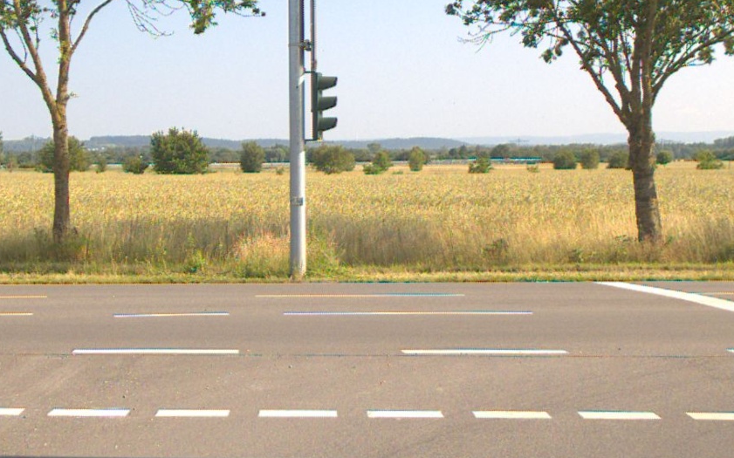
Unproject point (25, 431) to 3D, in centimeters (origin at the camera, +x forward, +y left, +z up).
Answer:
(849, 207, -117)

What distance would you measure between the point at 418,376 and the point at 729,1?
24.5 m

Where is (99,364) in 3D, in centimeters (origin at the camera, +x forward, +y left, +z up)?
(1177, 225, -108)

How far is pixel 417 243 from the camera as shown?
3580 centimetres

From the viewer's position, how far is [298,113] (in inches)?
979

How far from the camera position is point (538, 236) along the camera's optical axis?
1433 inches

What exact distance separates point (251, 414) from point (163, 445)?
1144mm

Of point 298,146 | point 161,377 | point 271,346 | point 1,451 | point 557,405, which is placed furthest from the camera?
point 298,146

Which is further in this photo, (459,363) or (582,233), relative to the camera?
(582,233)

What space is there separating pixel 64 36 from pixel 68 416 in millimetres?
25011

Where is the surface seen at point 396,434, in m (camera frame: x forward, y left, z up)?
(8.47, -0.17, -1.16)

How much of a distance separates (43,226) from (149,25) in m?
8.27

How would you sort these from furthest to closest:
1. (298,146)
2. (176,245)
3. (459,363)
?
(176,245) → (298,146) → (459,363)

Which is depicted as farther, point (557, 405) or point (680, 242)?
point (680, 242)

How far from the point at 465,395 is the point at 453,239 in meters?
26.5

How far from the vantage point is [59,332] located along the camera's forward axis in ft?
47.3

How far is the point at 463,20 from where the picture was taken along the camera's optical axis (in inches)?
1403

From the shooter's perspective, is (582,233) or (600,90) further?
(582,233)

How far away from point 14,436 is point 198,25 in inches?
1084

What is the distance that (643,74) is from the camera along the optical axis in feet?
108

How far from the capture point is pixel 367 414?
9.19 m

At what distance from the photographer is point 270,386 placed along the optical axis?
413 inches

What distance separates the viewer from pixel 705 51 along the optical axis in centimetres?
3860
